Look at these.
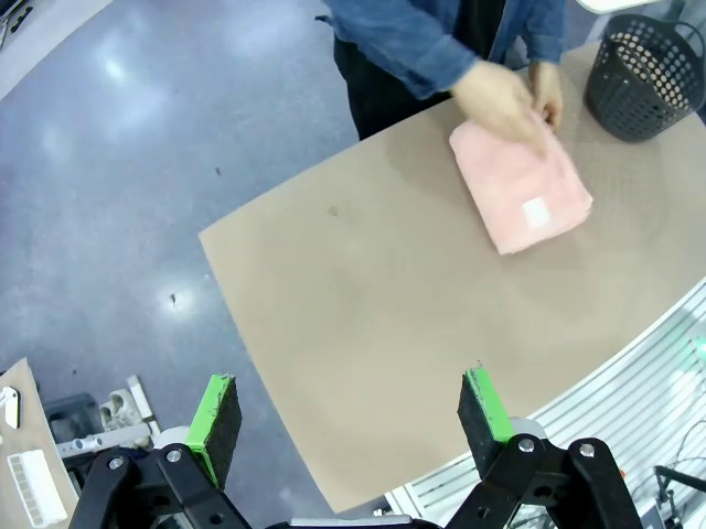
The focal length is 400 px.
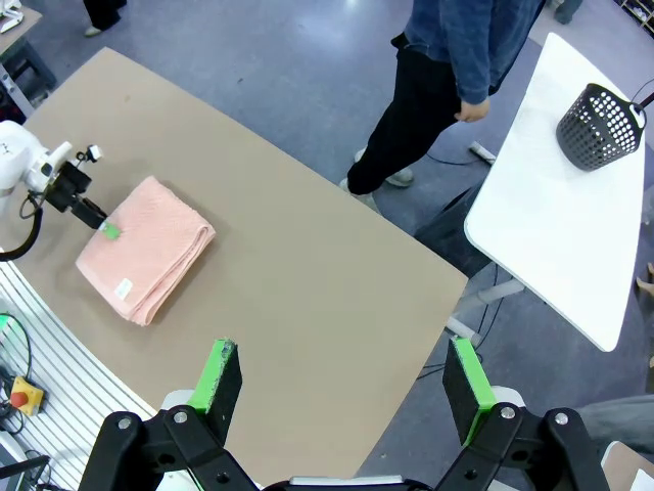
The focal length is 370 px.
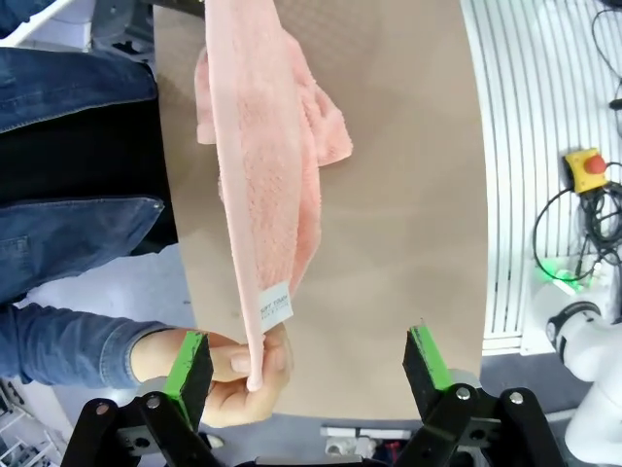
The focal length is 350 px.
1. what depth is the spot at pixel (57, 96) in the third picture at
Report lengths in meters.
0.40 metres
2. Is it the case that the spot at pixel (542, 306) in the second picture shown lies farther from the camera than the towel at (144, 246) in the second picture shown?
Yep
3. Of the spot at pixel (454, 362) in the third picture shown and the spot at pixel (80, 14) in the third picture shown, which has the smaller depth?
The spot at pixel (454, 362) in the third picture shown
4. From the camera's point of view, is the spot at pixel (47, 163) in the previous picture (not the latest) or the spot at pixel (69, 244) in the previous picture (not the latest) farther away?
The spot at pixel (69, 244) in the previous picture (not the latest)
